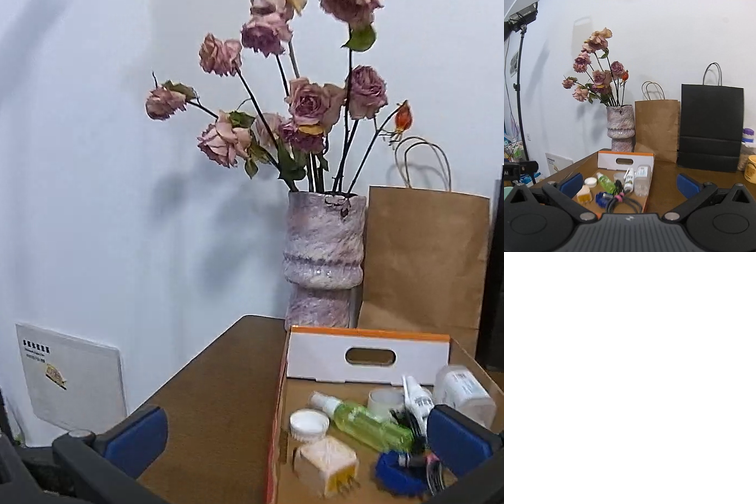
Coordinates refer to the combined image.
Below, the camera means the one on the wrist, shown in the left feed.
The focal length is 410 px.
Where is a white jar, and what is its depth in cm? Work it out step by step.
Location: (309, 425)
Edge pixels: (289, 425), (329, 425)
Apparent size = 329 − 289 = 40 px
Physical size ≈ 4.2 cm
Depth = focal length × physical size / apparent size = 410 × 4.2 / 40 = 43.0 cm
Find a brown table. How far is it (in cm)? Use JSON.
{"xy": [203, 376], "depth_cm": 54.3}
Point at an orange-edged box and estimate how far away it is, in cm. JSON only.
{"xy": [369, 359], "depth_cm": 55.4}
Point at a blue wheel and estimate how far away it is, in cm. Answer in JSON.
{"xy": [396, 473], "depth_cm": 33.2}
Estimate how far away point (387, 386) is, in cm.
53.9
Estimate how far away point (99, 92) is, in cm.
77.0
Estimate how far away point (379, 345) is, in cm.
53.9
